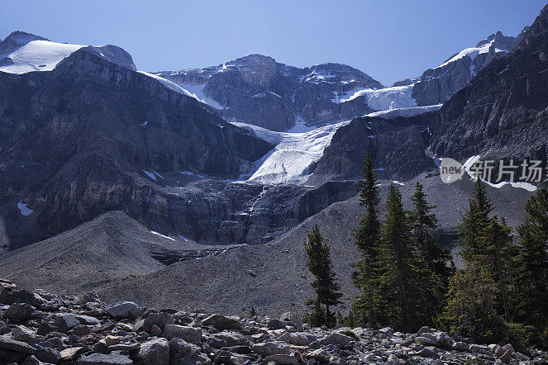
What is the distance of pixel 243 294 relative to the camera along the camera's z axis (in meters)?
75.4

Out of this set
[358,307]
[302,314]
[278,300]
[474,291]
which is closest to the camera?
[474,291]

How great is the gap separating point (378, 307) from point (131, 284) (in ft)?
180

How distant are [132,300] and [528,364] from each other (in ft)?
212

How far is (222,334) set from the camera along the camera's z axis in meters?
12.6

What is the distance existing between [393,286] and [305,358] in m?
20.1

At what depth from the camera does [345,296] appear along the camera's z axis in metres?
71.8

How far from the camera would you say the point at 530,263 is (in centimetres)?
3357

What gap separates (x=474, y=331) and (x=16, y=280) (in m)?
87.2

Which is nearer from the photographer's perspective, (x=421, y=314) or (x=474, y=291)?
(x=474, y=291)

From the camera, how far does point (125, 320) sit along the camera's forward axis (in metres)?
13.0

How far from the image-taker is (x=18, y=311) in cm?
1176

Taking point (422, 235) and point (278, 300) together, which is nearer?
point (422, 235)

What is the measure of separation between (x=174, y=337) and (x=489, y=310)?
19.0m

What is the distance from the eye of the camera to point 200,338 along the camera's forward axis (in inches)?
454

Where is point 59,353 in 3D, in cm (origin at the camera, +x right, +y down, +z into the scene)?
(-473, 380, 931)

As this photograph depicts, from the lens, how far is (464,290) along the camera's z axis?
2425 centimetres

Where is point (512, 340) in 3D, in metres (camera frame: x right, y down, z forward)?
(12.67, 8.43, 21.15)

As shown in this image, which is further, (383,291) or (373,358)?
(383,291)

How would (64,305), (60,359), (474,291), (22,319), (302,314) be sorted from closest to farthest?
(60,359) → (22,319) → (64,305) → (474,291) → (302,314)

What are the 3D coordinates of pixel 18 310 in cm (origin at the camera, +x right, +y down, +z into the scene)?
(-713, 360, 1177)

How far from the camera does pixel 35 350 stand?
29.6 ft

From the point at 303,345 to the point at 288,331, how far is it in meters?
2.18
